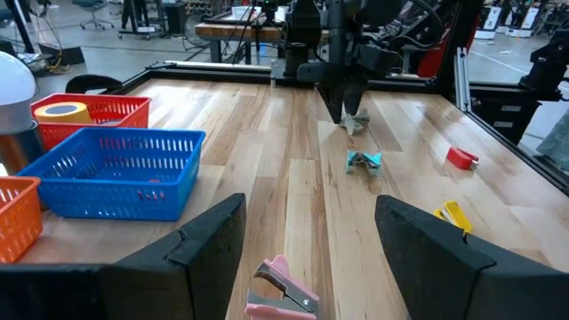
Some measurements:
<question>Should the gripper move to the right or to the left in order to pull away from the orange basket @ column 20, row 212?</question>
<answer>Right.</answer>
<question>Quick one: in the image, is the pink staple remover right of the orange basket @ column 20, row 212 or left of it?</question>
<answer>Right.</answer>
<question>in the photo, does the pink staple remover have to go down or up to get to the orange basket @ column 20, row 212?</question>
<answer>Up.</answer>
